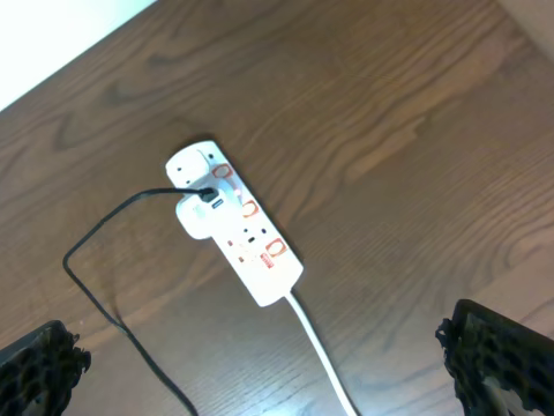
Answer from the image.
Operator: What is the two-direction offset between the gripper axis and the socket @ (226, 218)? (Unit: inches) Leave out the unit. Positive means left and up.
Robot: [+1.0, -4.5]
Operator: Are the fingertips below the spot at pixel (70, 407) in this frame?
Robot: no
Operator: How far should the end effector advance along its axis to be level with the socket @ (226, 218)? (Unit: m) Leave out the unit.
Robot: 0.299
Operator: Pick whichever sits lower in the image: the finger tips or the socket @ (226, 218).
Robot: the finger tips
